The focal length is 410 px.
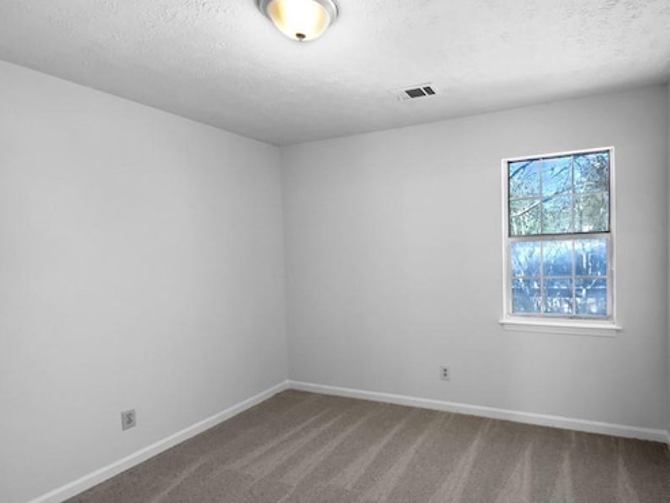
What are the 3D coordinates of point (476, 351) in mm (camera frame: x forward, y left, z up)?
(3587, -1249, -868)

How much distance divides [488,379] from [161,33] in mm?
3440

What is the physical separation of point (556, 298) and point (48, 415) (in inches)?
144

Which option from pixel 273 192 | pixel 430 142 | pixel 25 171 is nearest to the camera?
pixel 25 171

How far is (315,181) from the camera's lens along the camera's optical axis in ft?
14.3

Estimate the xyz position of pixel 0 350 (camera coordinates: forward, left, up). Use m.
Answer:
(2.53, 1.84, -0.54)

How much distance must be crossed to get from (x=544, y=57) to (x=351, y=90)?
4.17ft

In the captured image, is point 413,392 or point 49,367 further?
point 413,392

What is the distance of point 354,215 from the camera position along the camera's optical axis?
13.6 ft

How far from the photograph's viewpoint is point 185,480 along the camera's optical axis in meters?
2.92

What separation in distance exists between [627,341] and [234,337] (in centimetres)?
330

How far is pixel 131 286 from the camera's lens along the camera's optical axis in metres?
3.18

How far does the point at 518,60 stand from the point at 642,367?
2.42 metres

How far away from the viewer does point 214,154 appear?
12.5 feet

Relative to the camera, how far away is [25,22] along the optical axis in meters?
2.06

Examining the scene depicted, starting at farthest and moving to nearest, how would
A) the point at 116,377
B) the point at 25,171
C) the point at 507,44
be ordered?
the point at 116,377 → the point at 25,171 → the point at 507,44

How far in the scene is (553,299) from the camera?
333cm

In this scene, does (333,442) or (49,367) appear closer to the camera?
(49,367)

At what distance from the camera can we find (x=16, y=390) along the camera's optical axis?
260 cm

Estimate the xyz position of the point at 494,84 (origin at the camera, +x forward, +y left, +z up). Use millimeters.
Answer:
(2744, -1122, 1172)

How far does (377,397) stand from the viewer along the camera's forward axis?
4.12 metres

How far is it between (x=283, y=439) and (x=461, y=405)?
5.09ft

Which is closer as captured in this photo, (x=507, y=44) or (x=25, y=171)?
(x=507, y=44)
